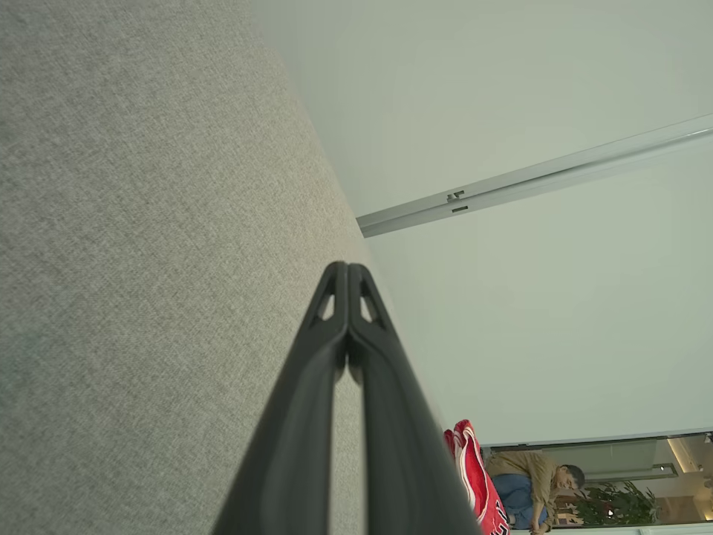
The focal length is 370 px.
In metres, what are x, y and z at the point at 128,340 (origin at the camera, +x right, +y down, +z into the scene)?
(-0.095, 0.031, 0.145)

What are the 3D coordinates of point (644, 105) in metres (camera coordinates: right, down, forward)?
(0.496, -0.279, 0.631)

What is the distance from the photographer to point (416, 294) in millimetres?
943

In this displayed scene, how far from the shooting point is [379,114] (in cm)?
68.6

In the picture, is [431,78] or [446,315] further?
[446,315]

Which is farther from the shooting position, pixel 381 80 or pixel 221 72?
pixel 381 80

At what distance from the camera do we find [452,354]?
1.037 meters

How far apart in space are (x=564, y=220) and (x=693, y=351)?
1.692 ft

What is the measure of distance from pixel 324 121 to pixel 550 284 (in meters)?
0.630

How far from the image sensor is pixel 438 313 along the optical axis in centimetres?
96.4

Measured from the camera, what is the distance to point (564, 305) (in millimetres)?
895

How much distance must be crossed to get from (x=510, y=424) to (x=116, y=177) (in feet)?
4.206

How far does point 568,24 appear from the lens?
57.1 centimetres

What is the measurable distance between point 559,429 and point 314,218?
46.70 inches

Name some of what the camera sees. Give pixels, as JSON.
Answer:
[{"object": "person", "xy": [529, 475]}, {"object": "plant", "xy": [601, 509]}]

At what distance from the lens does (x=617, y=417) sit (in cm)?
107.9

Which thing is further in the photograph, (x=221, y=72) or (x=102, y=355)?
(x=221, y=72)

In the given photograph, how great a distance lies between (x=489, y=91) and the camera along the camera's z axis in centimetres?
64.4
